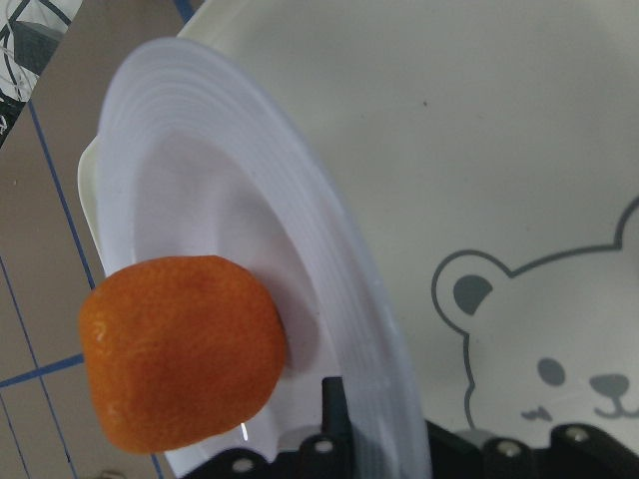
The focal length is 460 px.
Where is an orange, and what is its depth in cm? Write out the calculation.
Pixel: (183, 338)
Endpoints: (88, 379), (277, 315)
Apparent size = √((277 − 88)² + (379 − 315)²) = 200 px
True size ≈ 8.2 cm
Depth = focal length × true size / apparent size = 460 × 8.2 / 200 = 18.9 cm
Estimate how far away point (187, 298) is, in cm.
19.2
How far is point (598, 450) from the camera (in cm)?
9.9
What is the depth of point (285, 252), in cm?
21.6
